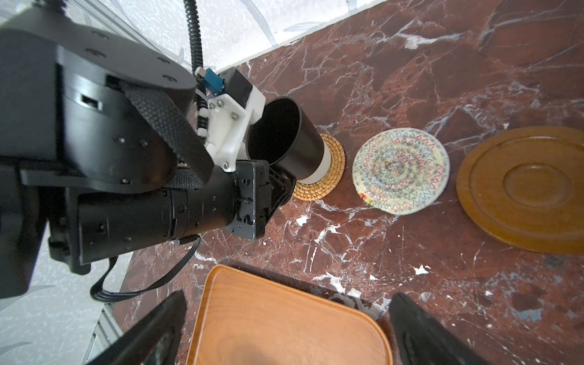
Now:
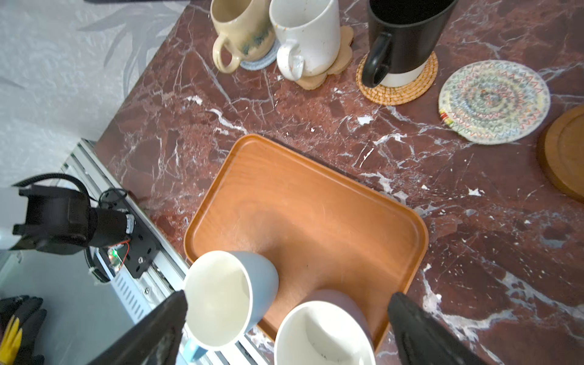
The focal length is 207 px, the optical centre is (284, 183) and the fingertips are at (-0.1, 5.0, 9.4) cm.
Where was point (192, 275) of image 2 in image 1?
out of view
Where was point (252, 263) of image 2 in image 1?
out of view
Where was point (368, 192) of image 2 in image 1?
[321, 301]
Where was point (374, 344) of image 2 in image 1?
out of view
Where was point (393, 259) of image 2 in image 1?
out of view
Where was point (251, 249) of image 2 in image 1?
out of view
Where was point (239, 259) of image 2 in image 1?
out of view
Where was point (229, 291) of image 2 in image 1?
out of view
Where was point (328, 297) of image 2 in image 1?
out of view
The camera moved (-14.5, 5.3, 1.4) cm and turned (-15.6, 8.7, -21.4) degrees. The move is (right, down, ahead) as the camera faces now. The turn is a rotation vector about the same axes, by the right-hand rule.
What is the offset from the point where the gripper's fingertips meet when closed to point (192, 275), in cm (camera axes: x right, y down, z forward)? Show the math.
Same point in image 1: out of view, so can't triangulate
Depth ≈ 22.0 cm
Right of the camera ≈ -9.7 cm
Down from the camera ≈ 9.1 cm
From the fingertips = (right, down, depth) - fingertips = (-9.7, 9.1, 22.0) - (-0.1, 5.0, 9.4) = (-9.6, 4.1, 12.6) cm
Between the fingers? no
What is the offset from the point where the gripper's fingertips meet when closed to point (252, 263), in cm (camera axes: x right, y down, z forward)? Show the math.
Same point in image 1: out of view, so can't triangulate
Depth ≈ 22.3 cm
Right of the camera ≈ -3.4 cm
Down from the camera ≈ 8.1 cm
From the fingertips = (right, down, depth) - fingertips = (-3.4, 8.1, 22.3) - (-0.1, 5.0, 9.4) = (-3.3, 3.1, 12.9) cm
Between the fingers? no
